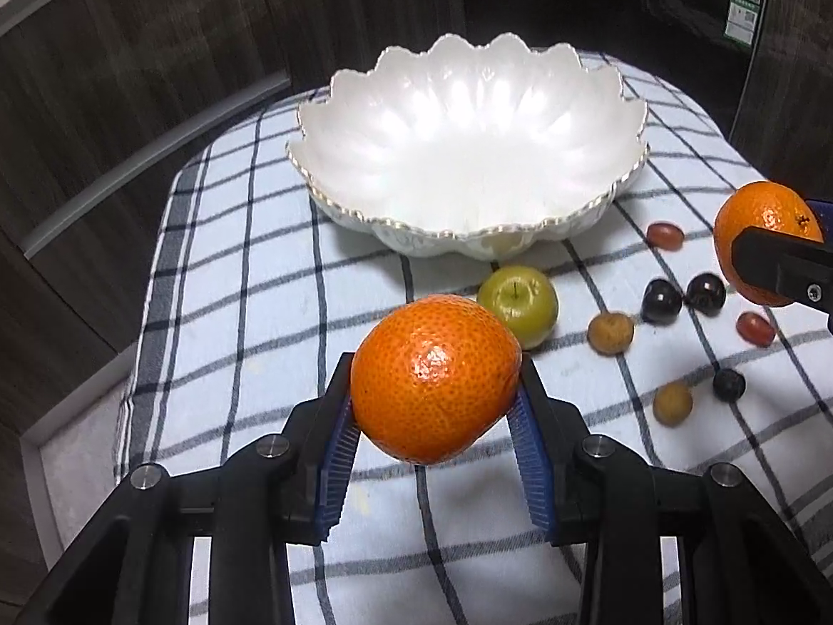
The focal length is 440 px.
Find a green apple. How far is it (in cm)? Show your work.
Position in the image: (522, 303)
Endpoints: (495, 271), (551, 330)
Size in the image = √((551 − 495)² + (330 − 271)²) = 81 px
Actual size ≈ 4.6 cm
Depth = focal length × actual size / size in the image = 440 × 4.6 / 81 = 25.0 cm
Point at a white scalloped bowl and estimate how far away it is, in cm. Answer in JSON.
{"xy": [367, 139], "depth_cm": 39.2}
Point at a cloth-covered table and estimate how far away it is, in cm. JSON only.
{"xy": [240, 267], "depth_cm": 32.3}
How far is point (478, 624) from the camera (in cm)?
15.0
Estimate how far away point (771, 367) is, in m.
0.212
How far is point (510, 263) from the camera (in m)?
0.302
